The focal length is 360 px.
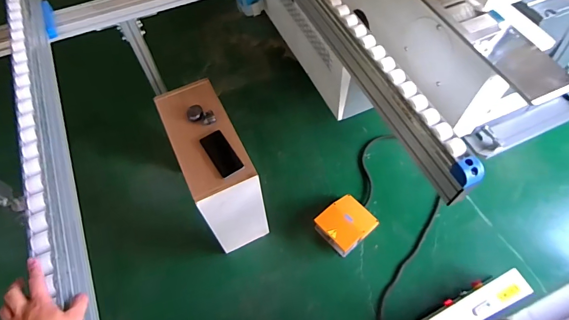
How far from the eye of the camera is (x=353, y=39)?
0.81 metres

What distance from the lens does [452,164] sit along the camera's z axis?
655 millimetres

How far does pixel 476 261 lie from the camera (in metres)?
1.44

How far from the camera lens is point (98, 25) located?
1.07 meters

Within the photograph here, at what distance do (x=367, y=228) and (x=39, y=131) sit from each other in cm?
112.7

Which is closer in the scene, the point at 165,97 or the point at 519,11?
the point at 519,11

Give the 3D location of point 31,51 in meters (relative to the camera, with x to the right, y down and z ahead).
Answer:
(-0.584, -0.250, 0.821)

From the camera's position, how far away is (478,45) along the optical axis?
782 millimetres

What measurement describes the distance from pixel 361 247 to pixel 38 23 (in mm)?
1306

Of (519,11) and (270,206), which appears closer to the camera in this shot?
(519,11)

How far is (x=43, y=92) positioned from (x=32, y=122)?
125 millimetres

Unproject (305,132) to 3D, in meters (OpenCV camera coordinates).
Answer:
(0.095, -0.124, 1.626)

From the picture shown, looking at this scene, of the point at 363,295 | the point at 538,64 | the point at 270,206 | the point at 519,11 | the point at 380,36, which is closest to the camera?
the point at 538,64

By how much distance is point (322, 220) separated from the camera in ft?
4.65

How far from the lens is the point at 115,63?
1.44 meters

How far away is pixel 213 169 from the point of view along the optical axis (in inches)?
41.55

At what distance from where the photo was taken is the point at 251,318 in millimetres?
1379

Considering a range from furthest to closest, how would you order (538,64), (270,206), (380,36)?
(270,206), (380,36), (538,64)

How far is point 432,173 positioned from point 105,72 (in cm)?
129.5

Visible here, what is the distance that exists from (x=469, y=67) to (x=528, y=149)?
999mm

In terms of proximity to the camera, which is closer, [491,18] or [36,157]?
[36,157]

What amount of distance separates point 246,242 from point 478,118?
3.188 ft

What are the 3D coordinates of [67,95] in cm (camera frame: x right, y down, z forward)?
(-82.6, -24.5, 135.5)
